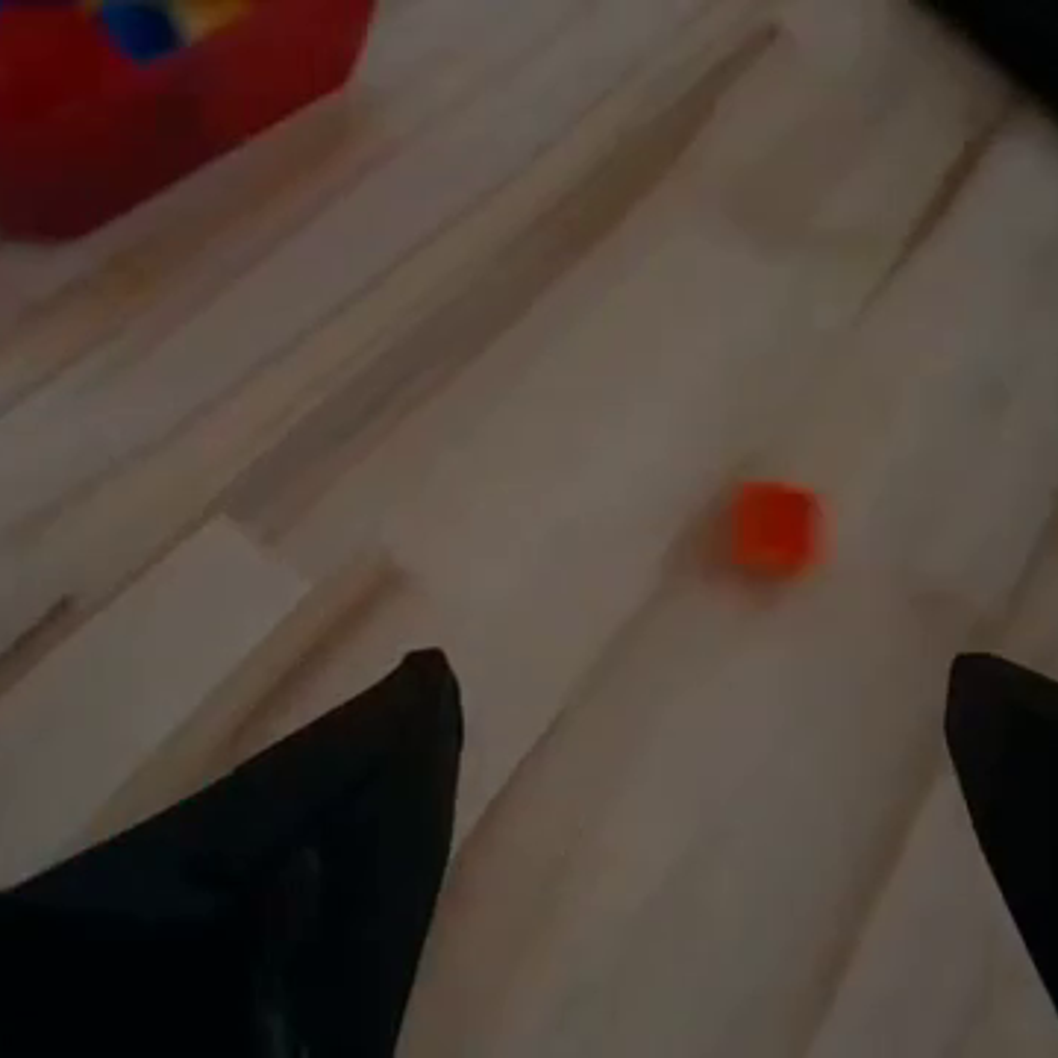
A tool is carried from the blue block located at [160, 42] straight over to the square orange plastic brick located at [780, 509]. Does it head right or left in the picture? right
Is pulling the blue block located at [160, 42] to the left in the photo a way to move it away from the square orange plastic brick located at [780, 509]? yes
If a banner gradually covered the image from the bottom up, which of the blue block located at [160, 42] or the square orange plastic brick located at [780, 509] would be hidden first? the square orange plastic brick
